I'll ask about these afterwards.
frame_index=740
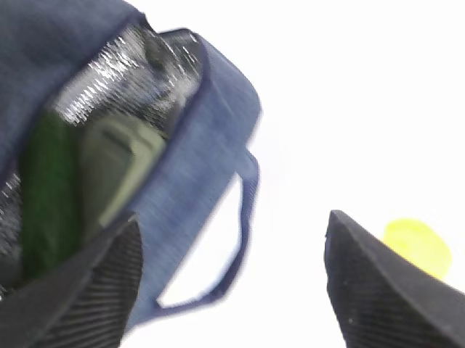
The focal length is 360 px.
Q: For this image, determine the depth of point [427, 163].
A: ~330 mm
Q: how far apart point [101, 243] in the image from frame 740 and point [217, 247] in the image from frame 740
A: ~271 mm
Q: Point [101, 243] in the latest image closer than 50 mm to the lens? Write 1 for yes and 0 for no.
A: 0
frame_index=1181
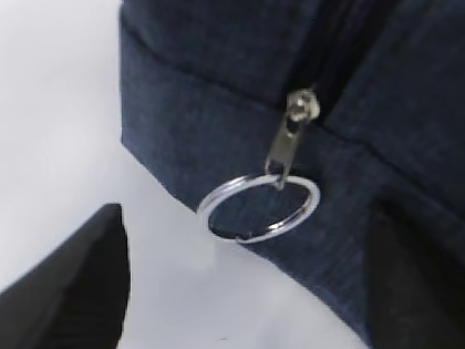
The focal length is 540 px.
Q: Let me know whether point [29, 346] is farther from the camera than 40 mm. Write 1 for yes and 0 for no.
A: 1
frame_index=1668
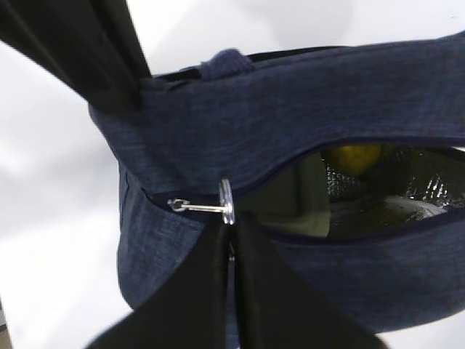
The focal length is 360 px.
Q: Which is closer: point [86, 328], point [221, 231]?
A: point [221, 231]
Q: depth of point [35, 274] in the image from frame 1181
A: ~91 mm
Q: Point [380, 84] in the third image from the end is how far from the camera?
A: ~344 mm
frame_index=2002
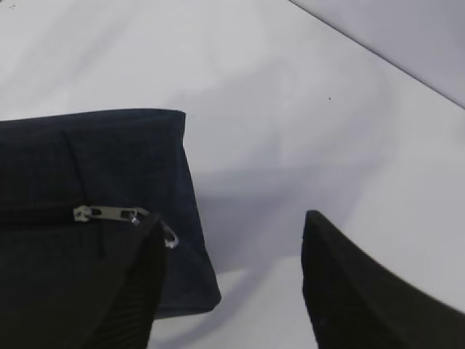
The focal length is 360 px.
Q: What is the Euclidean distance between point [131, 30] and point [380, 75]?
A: ~330 mm
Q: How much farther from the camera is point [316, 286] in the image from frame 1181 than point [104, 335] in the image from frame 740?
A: 89 mm
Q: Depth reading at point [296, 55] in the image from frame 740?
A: ~361 mm
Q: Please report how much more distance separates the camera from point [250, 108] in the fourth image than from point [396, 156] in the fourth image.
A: ~77 mm
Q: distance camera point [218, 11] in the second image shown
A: ~98 mm
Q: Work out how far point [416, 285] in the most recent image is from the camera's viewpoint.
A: ~255 mm
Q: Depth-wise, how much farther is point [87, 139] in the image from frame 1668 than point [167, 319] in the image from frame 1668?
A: ~284 mm
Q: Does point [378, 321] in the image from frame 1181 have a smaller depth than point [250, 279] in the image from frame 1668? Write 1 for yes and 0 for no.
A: 0
